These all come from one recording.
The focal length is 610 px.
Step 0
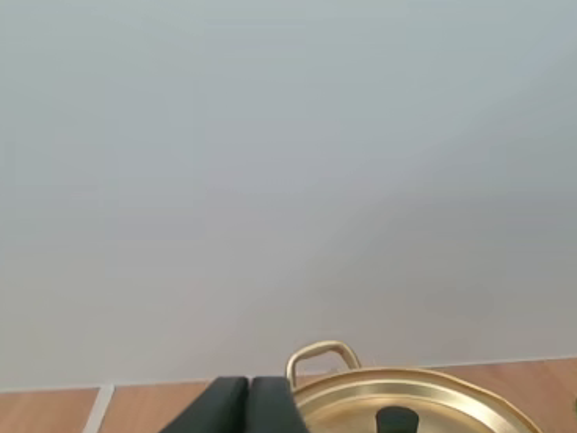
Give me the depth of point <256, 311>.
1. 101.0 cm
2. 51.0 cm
2
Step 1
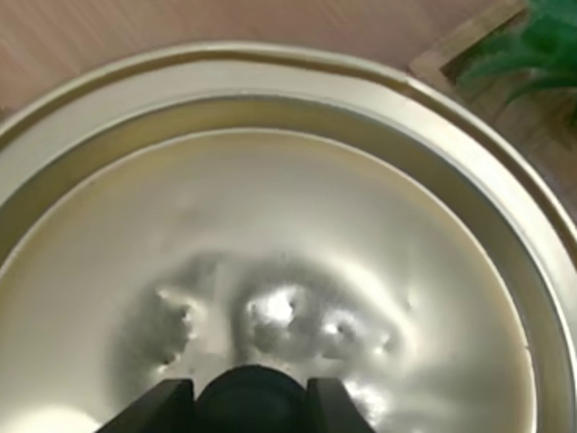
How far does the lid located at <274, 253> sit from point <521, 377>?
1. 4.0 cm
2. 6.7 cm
2
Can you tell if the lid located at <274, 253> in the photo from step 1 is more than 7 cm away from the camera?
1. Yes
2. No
1
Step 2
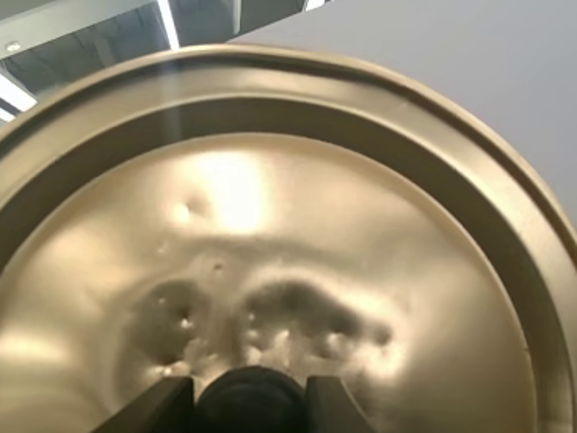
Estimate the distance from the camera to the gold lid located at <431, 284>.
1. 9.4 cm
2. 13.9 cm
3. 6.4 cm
2
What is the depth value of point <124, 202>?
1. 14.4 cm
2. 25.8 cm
1
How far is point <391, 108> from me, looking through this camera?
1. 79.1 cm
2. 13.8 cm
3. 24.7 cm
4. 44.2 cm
2
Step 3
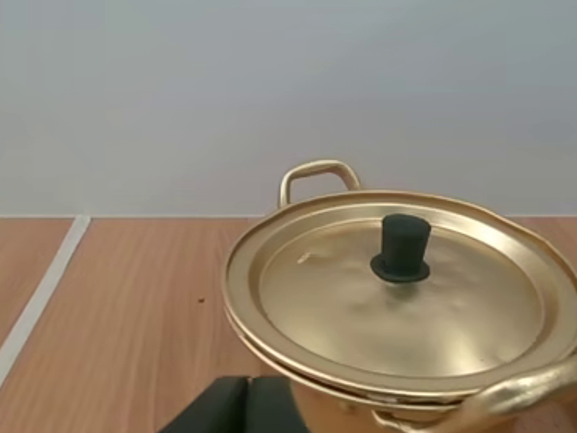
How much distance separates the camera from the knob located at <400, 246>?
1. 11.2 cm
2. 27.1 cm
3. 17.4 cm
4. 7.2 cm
2
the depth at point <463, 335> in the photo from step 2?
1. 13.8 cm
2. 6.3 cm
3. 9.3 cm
1
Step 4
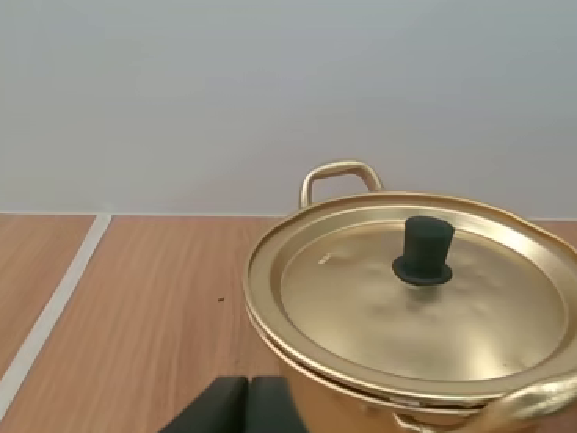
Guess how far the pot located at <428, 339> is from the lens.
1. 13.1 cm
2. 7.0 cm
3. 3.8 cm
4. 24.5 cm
4
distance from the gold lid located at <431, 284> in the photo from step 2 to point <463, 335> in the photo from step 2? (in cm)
1.4 cm
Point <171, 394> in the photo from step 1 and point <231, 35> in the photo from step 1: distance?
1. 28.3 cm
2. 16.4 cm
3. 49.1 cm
2
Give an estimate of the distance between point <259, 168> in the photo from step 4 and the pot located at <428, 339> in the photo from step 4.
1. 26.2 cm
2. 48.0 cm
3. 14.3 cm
1
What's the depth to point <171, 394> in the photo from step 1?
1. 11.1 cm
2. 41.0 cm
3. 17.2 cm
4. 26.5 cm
1
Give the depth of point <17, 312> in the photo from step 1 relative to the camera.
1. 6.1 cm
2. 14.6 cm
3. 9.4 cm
2
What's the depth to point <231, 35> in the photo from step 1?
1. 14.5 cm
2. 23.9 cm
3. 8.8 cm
2
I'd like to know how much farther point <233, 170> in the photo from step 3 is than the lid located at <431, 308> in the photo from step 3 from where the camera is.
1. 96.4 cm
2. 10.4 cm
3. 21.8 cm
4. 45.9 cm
3
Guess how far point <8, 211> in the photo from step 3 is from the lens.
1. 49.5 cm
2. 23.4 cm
1
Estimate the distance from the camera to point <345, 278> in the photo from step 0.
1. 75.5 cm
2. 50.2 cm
2
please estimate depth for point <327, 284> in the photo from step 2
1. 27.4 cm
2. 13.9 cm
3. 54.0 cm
2
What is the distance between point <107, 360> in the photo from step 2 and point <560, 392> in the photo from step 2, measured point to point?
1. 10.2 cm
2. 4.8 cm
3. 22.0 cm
1
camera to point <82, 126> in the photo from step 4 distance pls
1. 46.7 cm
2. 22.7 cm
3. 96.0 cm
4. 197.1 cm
1
